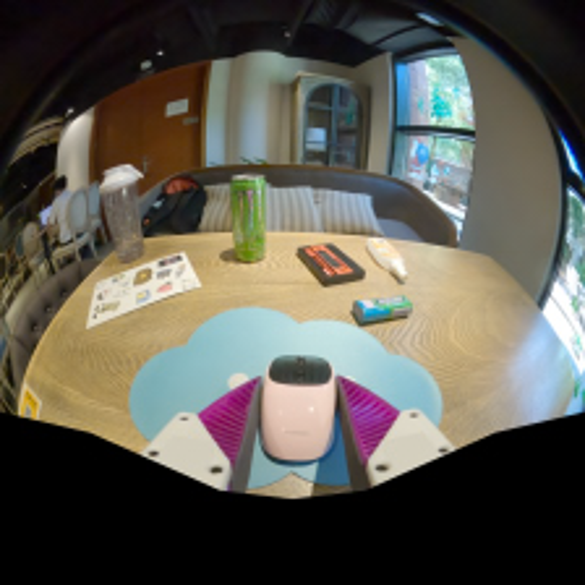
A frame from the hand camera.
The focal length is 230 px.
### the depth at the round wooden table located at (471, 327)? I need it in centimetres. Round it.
about 28 cm

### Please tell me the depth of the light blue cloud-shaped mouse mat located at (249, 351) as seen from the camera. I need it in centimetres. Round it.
about 24 cm

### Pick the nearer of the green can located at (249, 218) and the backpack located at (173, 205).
the green can

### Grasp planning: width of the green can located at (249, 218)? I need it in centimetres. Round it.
about 5 cm

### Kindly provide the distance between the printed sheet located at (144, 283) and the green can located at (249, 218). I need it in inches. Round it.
about 9 in

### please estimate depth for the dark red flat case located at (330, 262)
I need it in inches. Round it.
about 15 in

